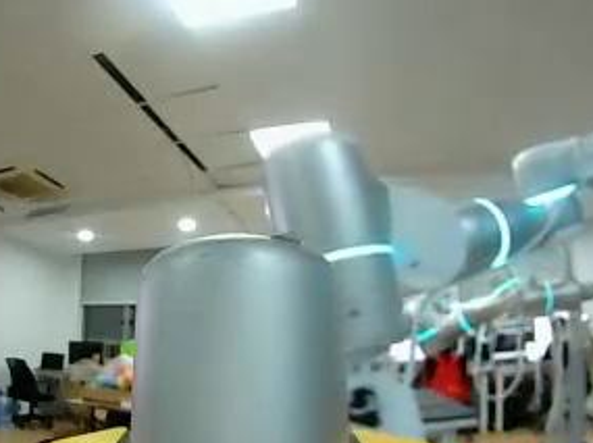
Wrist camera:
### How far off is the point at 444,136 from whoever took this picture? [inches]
135

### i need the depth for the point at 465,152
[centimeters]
368

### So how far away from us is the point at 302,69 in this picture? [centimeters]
261

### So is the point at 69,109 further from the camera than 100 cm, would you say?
Yes

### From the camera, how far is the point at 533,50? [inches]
93

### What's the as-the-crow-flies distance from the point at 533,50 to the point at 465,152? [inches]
55

